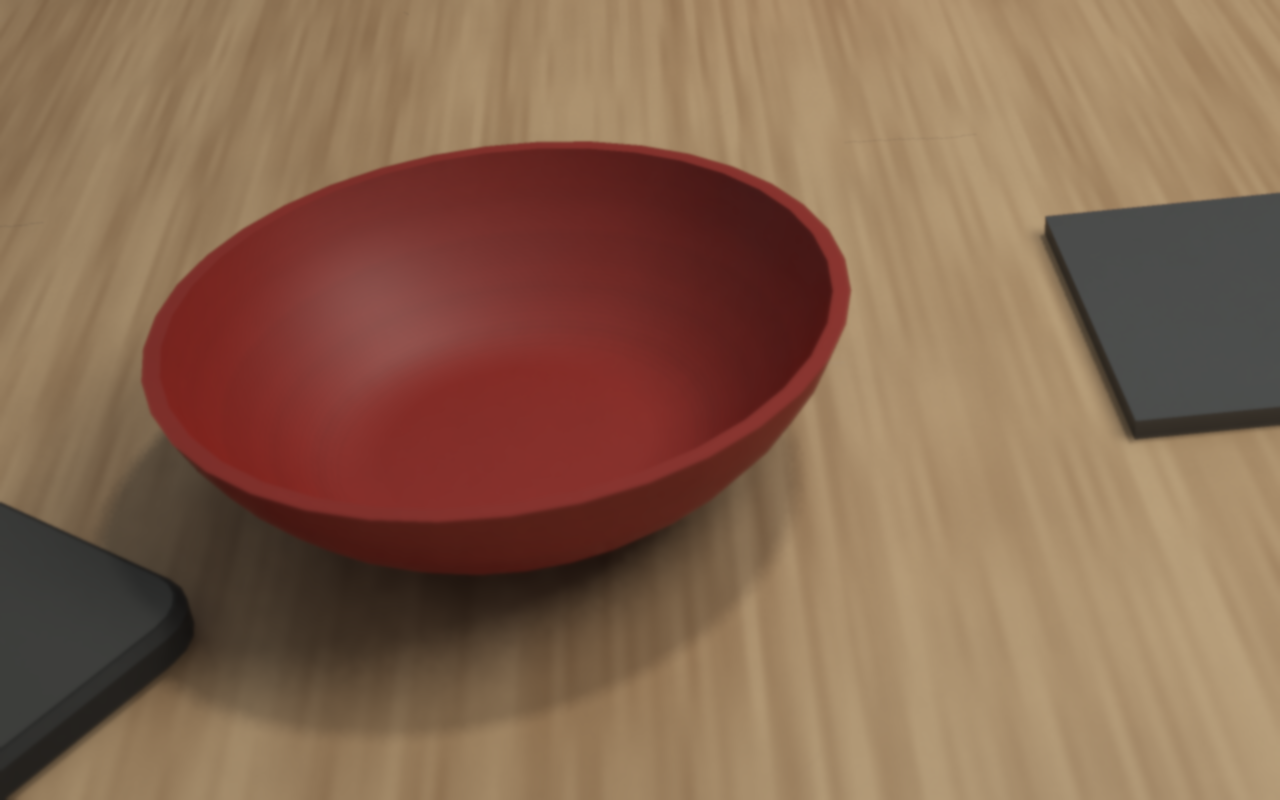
Ranking the surface at (1079,108) and the bowl seen at (499,352) by depth, the farther comes out as the surface at (1079,108).
The depth at the surface at (658,393) is fourteen inches.
Seen from the camera, the surface at (611,352) lies at a depth of fourteen inches.
